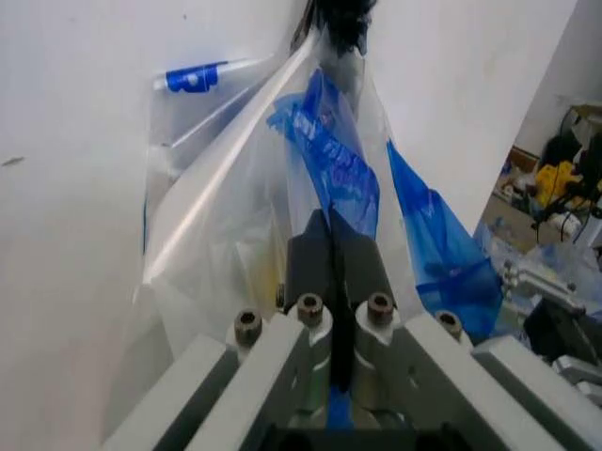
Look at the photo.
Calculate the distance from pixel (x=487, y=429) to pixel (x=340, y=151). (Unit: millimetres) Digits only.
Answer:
103
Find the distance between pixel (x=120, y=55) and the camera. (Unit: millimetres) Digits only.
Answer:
227
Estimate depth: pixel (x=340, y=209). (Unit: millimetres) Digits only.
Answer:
135
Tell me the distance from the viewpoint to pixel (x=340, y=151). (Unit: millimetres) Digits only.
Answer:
141
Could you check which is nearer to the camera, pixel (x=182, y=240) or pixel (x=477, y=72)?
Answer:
pixel (x=182, y=240)
